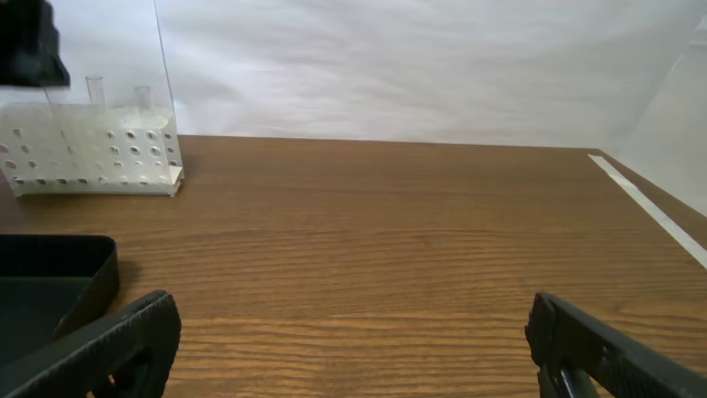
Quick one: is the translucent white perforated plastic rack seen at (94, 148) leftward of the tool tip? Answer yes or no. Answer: yes
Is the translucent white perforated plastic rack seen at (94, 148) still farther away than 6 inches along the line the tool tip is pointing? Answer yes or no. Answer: yes
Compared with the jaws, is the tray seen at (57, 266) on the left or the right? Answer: left
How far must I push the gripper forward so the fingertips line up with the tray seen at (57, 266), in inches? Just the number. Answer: 5.6
